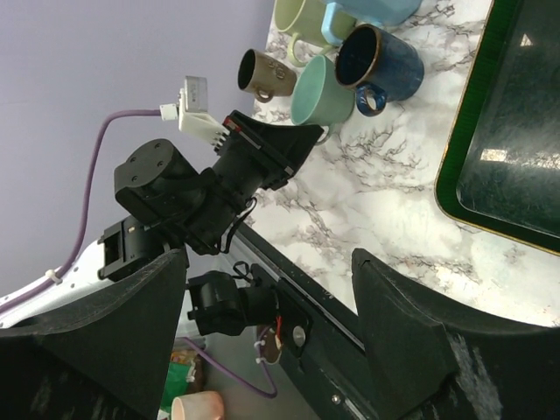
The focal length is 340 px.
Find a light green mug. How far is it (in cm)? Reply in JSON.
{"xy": [321, 102], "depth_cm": 41.8}
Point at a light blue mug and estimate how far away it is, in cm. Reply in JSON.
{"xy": [376, 13], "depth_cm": 36.8}
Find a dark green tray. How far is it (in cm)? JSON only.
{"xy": [458, 142], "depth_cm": 31.5}
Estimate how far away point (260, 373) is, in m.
0.602
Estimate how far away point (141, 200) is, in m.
0.317
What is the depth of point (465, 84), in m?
0.306
